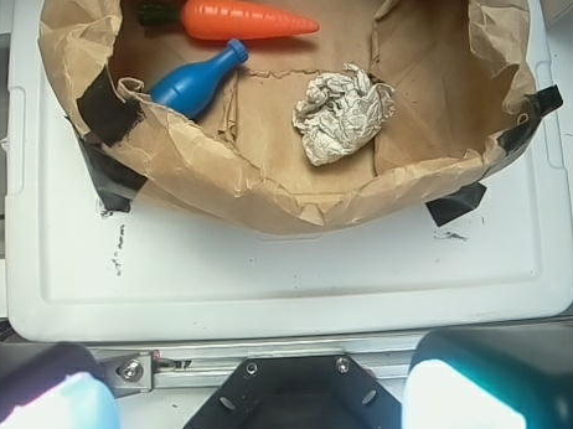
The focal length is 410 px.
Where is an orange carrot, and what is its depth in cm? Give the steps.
Position in the image: (208, 16)
Edges: (139, 13), (317, 23)
Size in pixels = sqrt((317 - 139)^2 + (23 - 13)^2) = 178 px
Real size ≈ 12.5 cm
Depth = focal length * real size / size in pixels = 410 * 12.5 / 178 = 28.8 cm
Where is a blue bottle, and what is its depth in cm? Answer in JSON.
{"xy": [186, 88], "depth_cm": 25.9}
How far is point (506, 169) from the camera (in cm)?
29.4
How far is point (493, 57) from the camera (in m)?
0.200
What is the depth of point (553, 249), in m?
0.287
